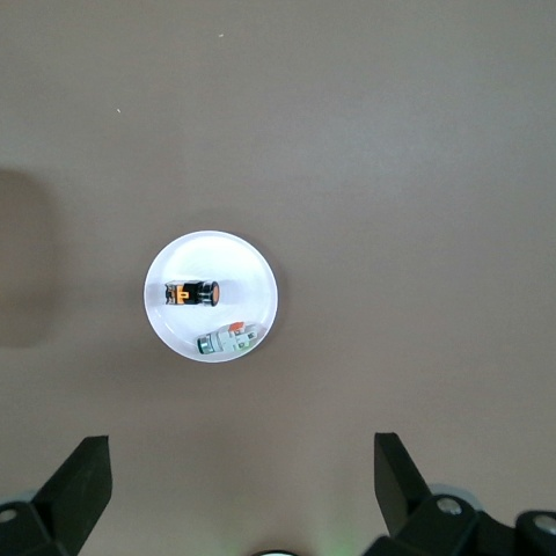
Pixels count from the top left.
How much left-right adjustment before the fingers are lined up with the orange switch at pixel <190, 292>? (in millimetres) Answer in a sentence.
Taken left-right from the claw, the orange switch at pixel <190, 292> is located 91 millimetres left.
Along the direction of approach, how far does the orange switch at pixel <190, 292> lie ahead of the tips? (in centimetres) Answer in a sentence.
Ignoring sideways offset, the orange switch at pixel <190, 292> is ahead of the fingertips along the gripper's pointing direction by 43.1 centimetres.
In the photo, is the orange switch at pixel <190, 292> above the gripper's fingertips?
Yes.
